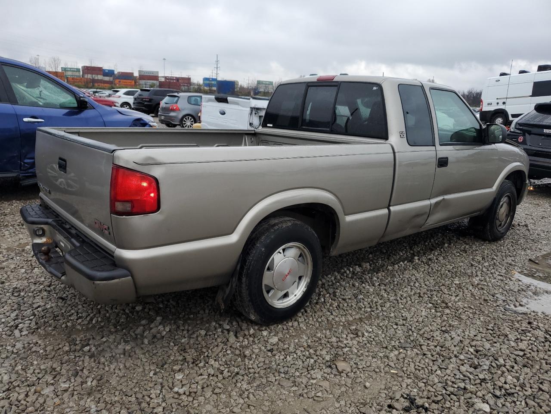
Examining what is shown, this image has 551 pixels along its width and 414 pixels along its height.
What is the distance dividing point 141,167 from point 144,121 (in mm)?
5162

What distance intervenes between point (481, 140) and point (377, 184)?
1.87m

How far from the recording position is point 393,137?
3.55 m

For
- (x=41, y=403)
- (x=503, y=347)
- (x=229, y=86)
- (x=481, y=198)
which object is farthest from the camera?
(x=229, y=86)

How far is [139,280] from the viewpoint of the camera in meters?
2.37

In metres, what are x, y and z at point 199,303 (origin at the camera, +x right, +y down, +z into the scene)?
(-0.62, 0.78, 3.40)

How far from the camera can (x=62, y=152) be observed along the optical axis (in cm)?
286

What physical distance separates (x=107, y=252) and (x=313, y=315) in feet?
5.37

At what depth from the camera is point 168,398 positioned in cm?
239

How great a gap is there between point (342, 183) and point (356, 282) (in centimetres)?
120

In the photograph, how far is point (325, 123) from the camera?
13.4 ft

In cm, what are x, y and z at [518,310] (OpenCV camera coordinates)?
(204, 87, 353)

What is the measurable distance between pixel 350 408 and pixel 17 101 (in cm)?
574

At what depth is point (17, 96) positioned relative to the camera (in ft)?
18.7

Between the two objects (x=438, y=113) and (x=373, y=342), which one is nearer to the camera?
(x=373, y=342)

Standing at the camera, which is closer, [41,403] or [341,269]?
[41,403]

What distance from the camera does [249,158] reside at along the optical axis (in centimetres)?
261

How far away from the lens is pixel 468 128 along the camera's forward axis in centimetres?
441

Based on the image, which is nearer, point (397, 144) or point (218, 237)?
point (218, 237)

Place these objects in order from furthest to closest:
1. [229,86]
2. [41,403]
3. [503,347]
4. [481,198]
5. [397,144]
[229,86]
[481,198]
[397,144]
[503,347]
[41,403]

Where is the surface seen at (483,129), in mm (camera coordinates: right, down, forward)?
(2220, -829, 4477)

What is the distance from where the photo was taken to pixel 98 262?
2.44m

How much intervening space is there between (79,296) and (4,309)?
520 millimetres
